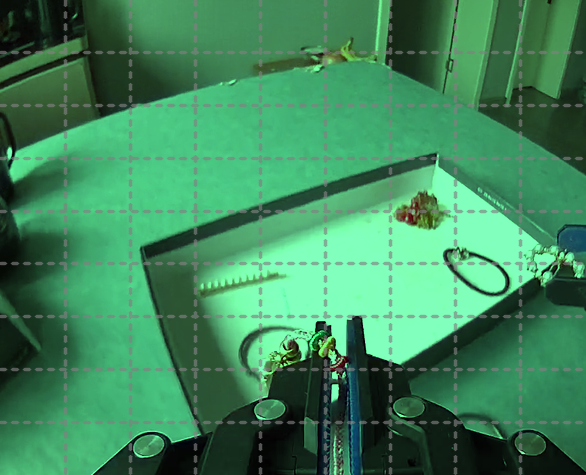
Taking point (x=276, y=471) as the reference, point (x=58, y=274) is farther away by 24.8 cm.
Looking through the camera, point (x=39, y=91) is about 87.0 cm away.
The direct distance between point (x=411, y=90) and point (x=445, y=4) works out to 209.5 cm.
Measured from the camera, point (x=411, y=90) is 61.6 cm away.
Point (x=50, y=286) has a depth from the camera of 30.6 cm.
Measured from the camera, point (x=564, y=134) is 211.4 cm away.
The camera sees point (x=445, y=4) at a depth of 209.0 cm.
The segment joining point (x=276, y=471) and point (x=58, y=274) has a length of 32.9 cm.
